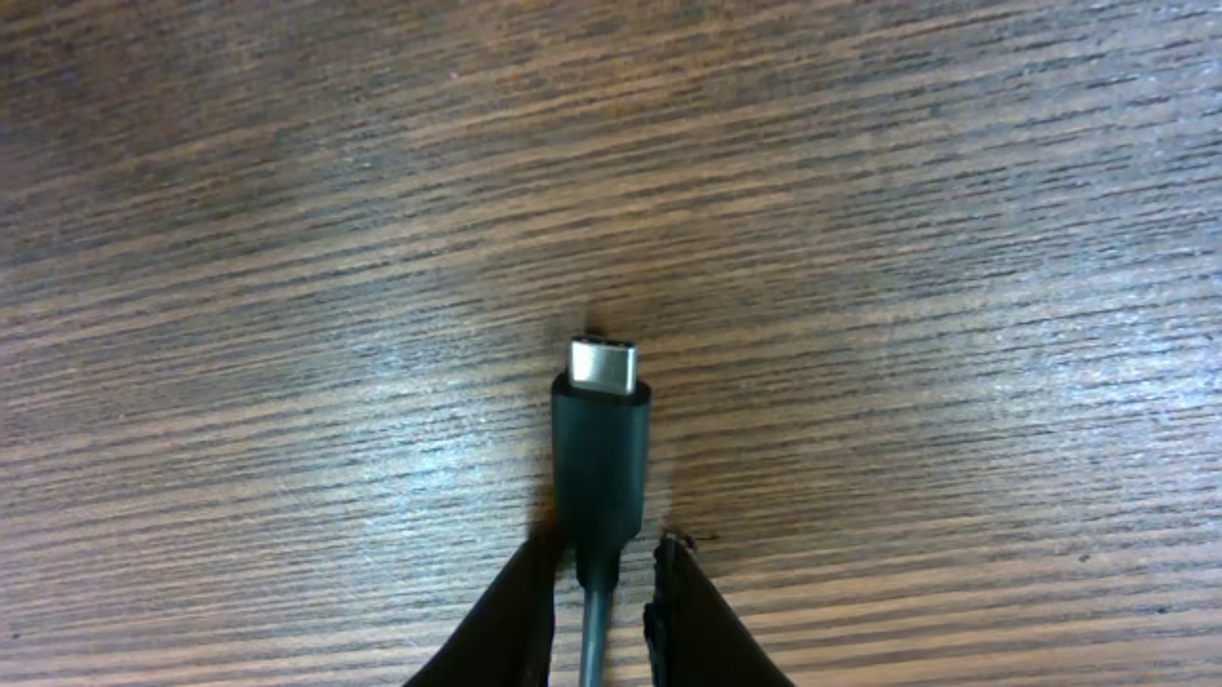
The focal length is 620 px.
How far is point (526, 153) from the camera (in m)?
0.07
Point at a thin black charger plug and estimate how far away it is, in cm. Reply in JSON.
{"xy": [600, 397], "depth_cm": 7.7}
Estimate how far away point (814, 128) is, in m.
0.07
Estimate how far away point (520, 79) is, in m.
0.06
